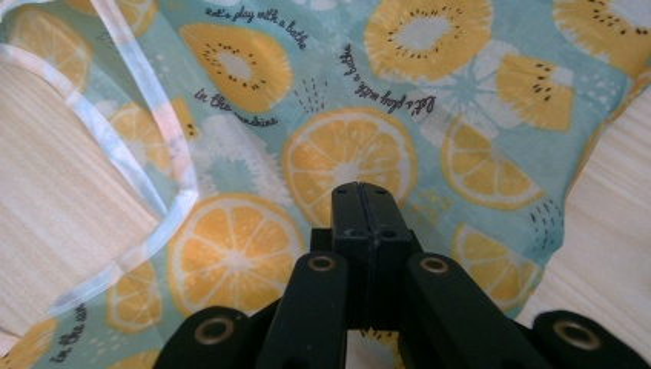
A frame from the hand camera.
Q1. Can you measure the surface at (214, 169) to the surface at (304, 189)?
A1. I'd say 1.2 in.

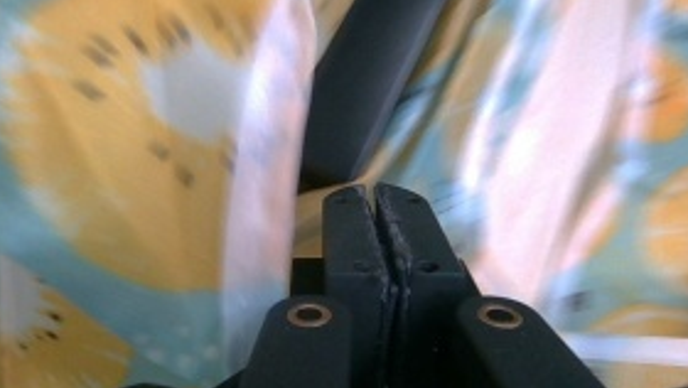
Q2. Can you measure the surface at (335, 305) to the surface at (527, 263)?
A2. I'd say 4.4 in.

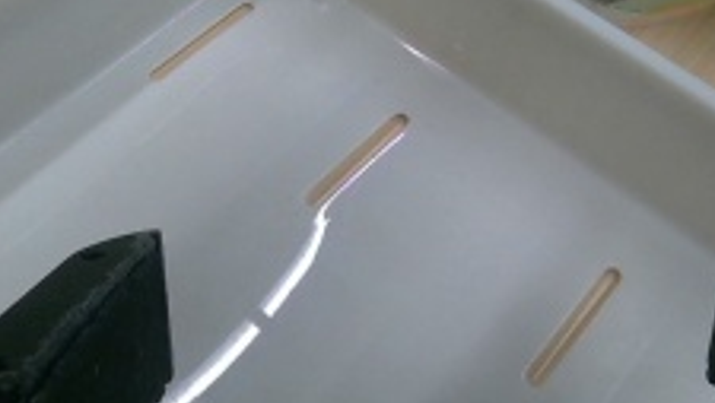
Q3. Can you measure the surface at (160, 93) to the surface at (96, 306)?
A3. I'd say 4.4 in.

